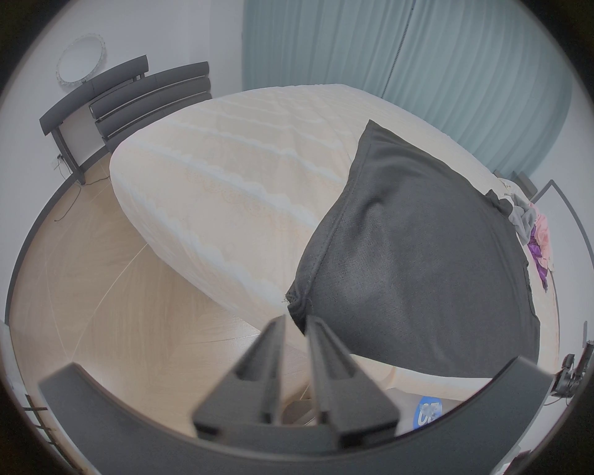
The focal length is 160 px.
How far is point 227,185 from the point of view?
0.512 feet

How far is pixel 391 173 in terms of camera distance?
20.9 cm

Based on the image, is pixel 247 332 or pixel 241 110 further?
pixel 247 332

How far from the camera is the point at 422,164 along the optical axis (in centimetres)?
25.8

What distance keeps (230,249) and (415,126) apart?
885mm

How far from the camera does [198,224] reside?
13.8cm

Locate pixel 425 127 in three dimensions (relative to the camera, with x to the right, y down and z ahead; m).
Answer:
(0.704, -0.600, 0.615)

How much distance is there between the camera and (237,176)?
16.4 cm

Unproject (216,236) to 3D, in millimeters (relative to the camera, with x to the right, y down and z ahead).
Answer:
(-71, -1, 134)

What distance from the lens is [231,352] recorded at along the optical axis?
40.6 centimetres

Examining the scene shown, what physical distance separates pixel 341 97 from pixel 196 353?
42.86 inches

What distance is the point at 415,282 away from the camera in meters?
0.122

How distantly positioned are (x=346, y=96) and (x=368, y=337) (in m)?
0.892

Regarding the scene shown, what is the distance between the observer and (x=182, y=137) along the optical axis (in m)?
0.201

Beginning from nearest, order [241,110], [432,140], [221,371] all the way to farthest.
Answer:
1. [241,110]
2. [221,371]
3. [432,140]

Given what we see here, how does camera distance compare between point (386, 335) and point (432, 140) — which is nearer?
point (386, 335)

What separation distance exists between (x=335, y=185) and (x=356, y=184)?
24mm

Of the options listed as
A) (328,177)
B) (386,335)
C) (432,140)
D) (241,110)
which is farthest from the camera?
(432,140)

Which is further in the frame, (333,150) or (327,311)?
(333,150)

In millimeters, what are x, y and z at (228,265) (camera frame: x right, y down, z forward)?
(-58, 24, 129)

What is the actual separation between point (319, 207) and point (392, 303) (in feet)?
0.355

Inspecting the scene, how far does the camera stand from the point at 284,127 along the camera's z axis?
247mm

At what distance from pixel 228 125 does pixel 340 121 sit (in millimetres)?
242
